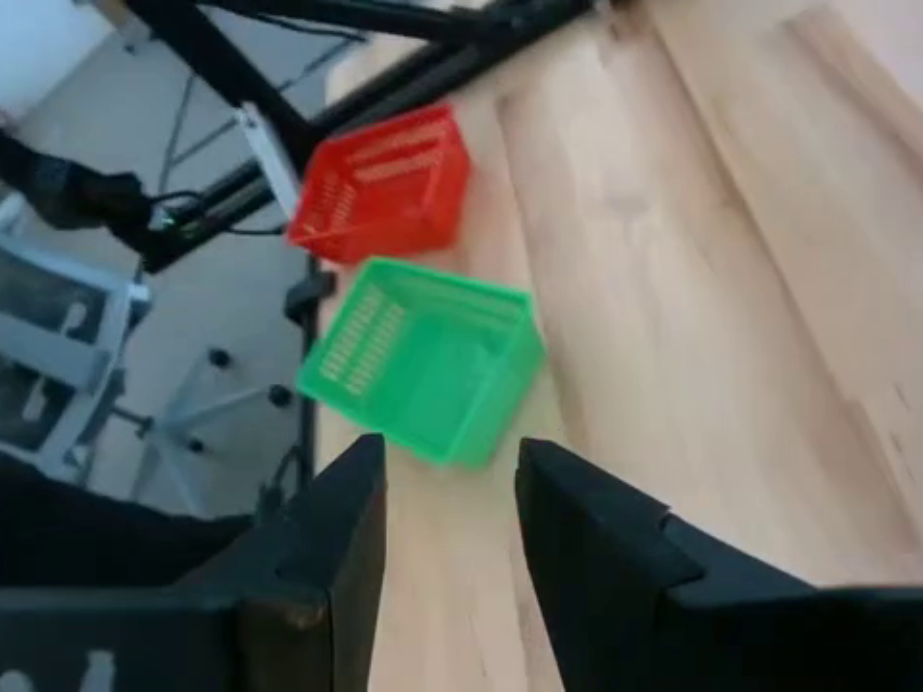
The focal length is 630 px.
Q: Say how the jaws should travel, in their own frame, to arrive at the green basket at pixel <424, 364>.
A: right: 0.8cm; down: 11.7cm; forward: 33.8cm
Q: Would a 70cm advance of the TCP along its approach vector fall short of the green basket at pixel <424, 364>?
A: nope
